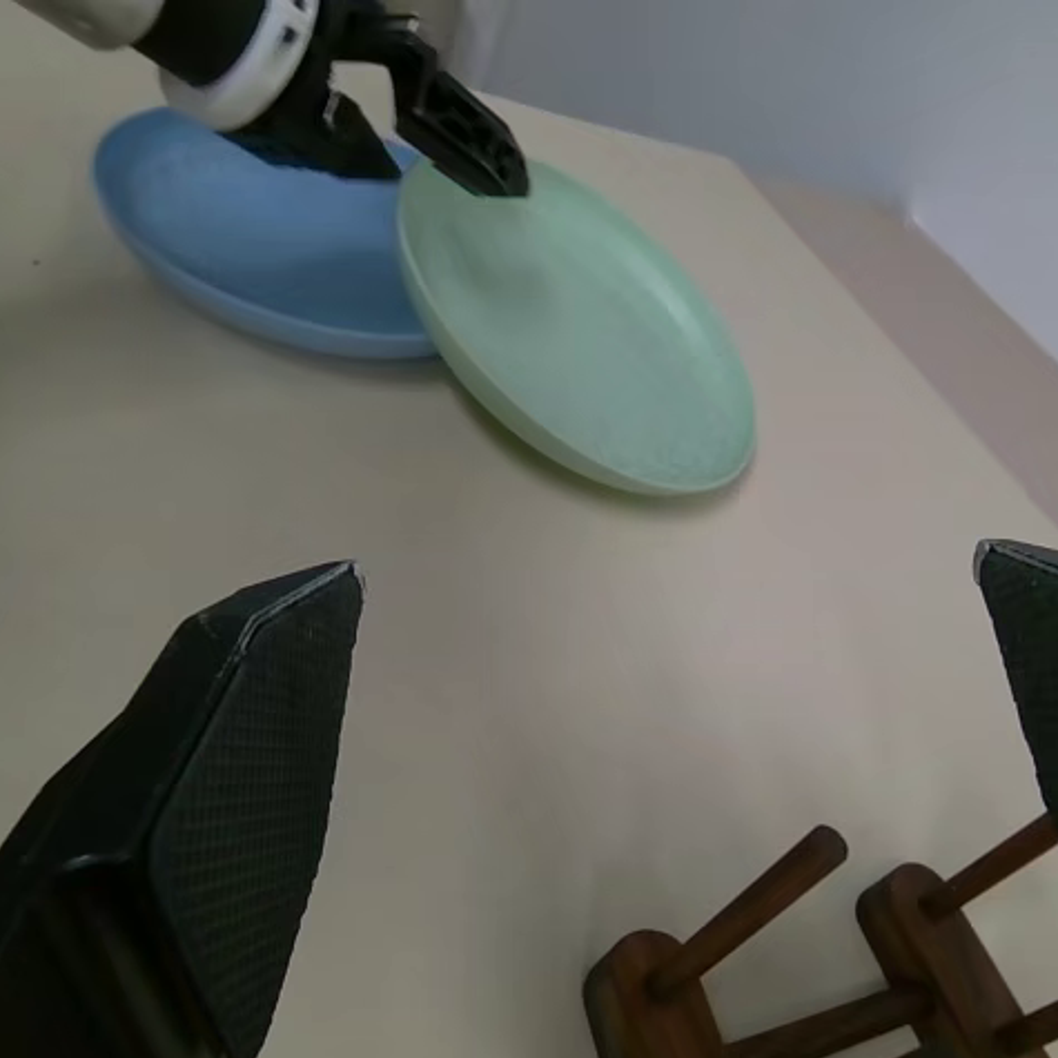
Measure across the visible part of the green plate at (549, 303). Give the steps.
Physical size ≈ 18.1 cm
Opposite edges: (415, 169), (727, 481)
Size in pixels = √((727 − 415)² + (481 − 169)²) = 441 px
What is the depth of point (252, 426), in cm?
30.1
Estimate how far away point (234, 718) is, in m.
0.068
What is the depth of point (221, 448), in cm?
29.0
